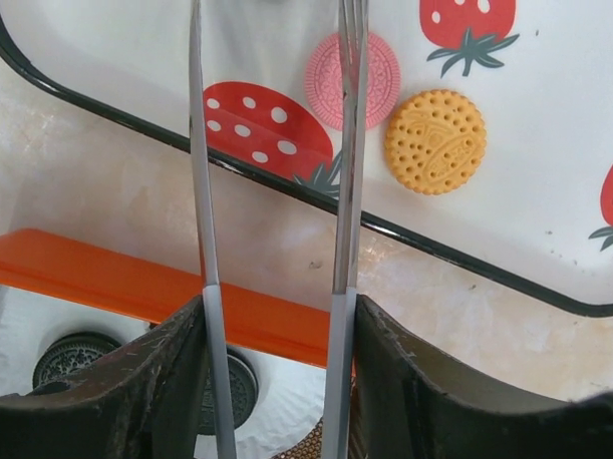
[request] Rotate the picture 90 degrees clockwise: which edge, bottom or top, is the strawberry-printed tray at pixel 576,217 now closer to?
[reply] bottom
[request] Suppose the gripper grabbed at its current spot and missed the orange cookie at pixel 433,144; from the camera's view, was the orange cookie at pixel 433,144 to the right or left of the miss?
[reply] right
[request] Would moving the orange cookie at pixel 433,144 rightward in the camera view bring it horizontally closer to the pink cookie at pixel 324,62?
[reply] no
